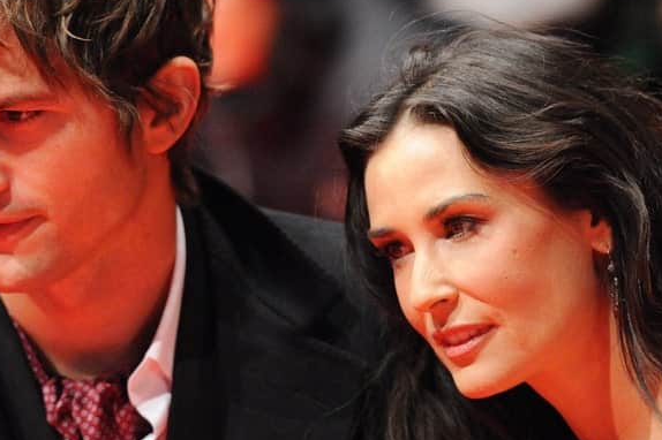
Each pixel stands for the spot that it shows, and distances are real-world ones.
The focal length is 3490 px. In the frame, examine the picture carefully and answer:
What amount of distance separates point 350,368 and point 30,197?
0.81 metres

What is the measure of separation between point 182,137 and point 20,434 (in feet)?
2.06

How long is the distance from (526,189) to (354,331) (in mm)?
867

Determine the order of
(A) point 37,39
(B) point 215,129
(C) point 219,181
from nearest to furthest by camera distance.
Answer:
(A) point 37,39 → (C) point 219,181 → (B) point 215,129

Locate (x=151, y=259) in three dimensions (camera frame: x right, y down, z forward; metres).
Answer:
(-0.31, 0.07, 6.09)

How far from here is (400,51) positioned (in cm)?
621

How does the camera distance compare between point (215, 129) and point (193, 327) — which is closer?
point (193, 327)

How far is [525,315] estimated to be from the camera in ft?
17.6

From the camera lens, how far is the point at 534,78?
5519 mm

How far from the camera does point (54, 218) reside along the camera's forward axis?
558 cm

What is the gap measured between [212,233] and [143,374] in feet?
1.31

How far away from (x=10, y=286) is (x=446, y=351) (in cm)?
71

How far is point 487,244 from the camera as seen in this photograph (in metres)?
5.33

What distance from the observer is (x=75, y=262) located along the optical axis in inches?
225

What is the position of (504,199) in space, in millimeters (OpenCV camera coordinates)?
(266, -31, 5355)

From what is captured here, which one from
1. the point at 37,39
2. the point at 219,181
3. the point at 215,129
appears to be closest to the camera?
the point at 37,39

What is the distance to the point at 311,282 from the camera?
6.21m

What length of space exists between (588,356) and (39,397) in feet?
3.22

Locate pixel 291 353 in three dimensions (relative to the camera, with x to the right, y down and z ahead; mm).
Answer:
(-69, 232, 6071)

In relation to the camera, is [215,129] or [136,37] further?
[215,129]

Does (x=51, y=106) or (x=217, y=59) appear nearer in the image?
(x=51, y=106)

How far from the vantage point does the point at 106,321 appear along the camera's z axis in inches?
238

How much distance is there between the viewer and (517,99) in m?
5.44
